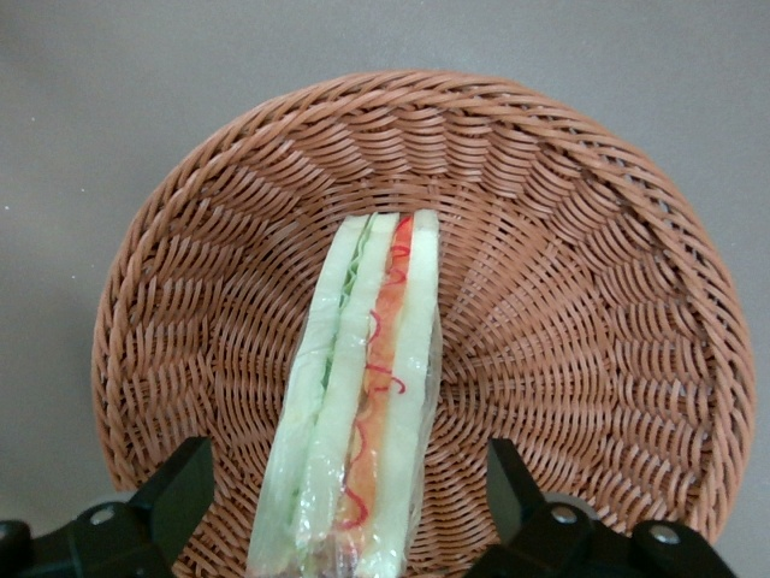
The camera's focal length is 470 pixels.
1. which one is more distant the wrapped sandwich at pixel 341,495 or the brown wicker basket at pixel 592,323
the brown wicker basket
